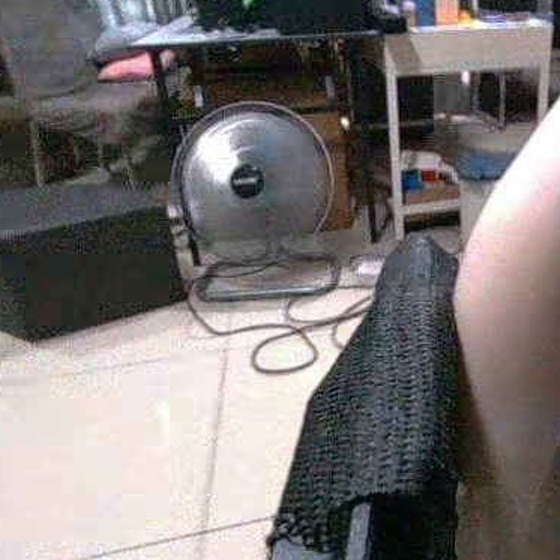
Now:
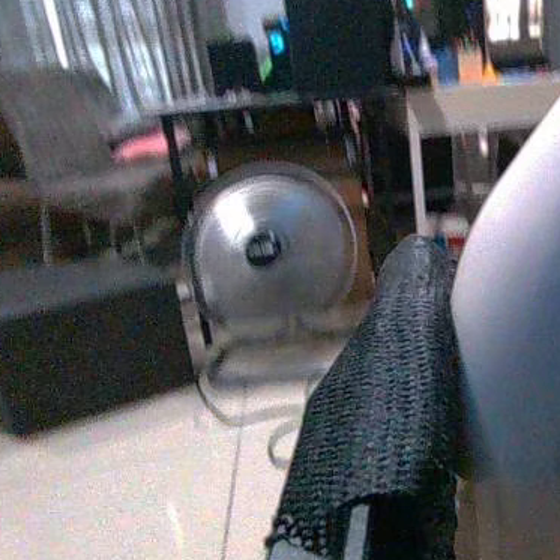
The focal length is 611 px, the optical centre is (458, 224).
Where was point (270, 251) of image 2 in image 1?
[254, 183]
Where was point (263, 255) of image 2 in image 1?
[247, 186]
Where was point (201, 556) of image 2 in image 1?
[194, 444]
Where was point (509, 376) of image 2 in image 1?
moved
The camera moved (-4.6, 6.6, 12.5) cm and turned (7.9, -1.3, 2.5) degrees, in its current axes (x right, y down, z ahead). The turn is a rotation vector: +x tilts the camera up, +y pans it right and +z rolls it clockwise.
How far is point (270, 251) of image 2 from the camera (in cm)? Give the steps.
Same point in image 1: (254, 183)
Lens distortion: small
Corrected for the turn = (254, 183) rotated by (-7.9, 1.3, -2.5) degrees = (269, 276)
Shift in y = 276 - 251 = 25 px
Pixels from centre = 276 - 224 = 52 px
Depth = (focal length × move down - pixels from centre × move ahead) / shift = (611 × 6.6 - 52 × 12.5) / 25 = (4032.6 - 650) / 25 = 3382.6 / 25 = 135.3 cm
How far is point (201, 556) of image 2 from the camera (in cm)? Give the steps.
Same point in image 1: (194, 444)
Lens distortion: small
Corrected for the turn = (194, 444) rotated by (-7.9, 1.3, -2.5) degrees = (206, 554)
Shift in x = 206 - 201 = 5 px, too small to triangulate
Depth ≈ 92.4 cm
